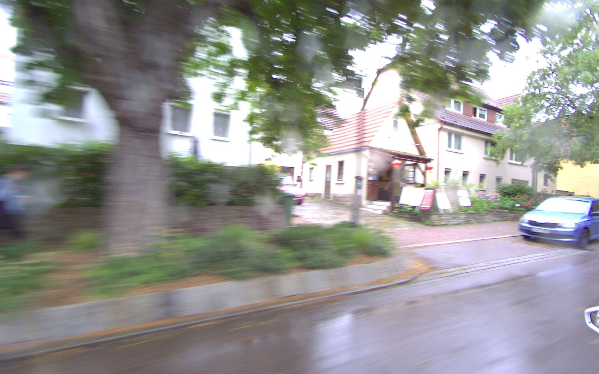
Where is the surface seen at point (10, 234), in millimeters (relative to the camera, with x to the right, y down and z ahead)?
(-4711, 701, 4966)

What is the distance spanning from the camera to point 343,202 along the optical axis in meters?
17.1

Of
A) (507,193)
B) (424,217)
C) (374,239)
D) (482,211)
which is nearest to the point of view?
(374,239)

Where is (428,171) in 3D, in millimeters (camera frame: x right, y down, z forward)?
(7991, -1094, 19381)

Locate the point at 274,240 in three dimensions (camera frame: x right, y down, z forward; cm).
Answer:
(-49, 89, 555)

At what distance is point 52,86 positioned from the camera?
4.48m

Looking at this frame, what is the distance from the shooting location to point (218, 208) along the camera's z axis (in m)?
8.15

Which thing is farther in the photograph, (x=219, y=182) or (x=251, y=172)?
(x=251, y=172)

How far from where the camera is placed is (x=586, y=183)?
33725 millimetres

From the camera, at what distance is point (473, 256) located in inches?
278

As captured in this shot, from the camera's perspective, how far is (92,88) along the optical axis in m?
4.11

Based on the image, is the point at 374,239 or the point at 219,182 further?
the point at 219,182

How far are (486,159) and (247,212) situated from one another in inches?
790

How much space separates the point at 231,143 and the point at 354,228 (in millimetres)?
7886

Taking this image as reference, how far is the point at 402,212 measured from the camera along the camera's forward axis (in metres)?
13.7

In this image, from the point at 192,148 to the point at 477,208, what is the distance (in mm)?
12809

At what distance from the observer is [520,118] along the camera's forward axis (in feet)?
56.4

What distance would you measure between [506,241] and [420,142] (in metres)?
11.7

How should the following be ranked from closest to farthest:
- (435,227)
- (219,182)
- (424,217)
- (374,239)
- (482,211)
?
(374,239) → (219,182) → (435,227) → (424,217) → (482,211)

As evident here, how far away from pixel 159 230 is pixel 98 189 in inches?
139

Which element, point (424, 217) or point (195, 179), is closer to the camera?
point (195, 179)

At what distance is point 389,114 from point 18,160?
8.05m

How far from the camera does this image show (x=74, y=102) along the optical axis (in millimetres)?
4712
